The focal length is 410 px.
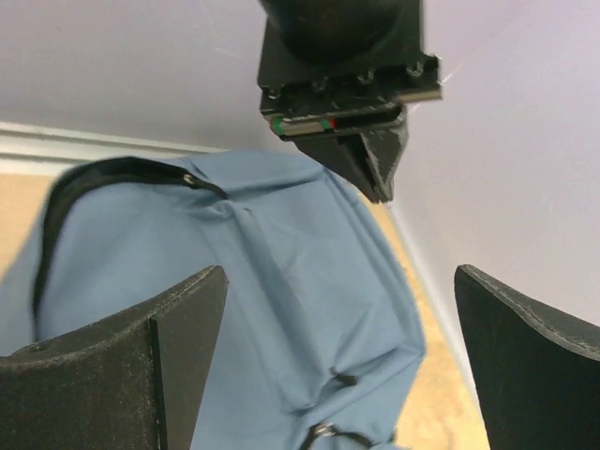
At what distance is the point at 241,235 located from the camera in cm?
42.8

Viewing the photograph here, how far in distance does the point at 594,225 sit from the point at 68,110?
643 millimetres

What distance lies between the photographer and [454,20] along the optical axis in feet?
1.756

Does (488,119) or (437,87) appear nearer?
(437,87)

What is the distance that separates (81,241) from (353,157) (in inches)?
9.97

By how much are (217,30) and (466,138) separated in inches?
15.61

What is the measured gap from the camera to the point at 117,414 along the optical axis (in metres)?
0.082

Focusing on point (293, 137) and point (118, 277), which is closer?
point (293, 137)

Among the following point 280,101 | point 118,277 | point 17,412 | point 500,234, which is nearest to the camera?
point 17,412

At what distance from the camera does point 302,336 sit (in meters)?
0.394

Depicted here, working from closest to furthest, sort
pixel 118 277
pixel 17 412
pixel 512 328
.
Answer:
pixel 17 412
pixel 512 328
pixel 118 277

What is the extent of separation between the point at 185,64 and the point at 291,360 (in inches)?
13.55

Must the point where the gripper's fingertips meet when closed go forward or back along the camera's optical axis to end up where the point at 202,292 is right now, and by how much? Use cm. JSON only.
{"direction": "back", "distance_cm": 2.2}

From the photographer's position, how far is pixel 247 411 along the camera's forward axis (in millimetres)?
356

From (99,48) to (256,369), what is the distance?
13.88 inches

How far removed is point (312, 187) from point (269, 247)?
0.426 feet

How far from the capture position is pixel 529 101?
21.25 inches

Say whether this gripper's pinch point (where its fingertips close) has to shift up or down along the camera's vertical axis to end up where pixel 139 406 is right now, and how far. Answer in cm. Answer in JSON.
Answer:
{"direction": "down", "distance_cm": 2.1}

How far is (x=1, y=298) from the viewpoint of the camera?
34.6 centimetres

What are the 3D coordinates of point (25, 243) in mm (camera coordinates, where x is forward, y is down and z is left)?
(368, 16, 230)

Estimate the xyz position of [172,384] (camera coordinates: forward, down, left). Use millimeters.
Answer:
(105, 40, 32)

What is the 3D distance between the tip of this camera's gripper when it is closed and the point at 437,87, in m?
0.082

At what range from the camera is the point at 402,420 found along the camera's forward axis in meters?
0.490

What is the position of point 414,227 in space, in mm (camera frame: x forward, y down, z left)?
(706, 4, -204)

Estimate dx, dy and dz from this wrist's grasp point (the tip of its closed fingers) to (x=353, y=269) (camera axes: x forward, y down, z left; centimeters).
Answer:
(31.7, 3.4, -4.8)

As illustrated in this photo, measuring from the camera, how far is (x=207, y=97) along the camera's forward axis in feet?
1.737

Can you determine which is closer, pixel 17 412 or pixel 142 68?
pixel 17 412
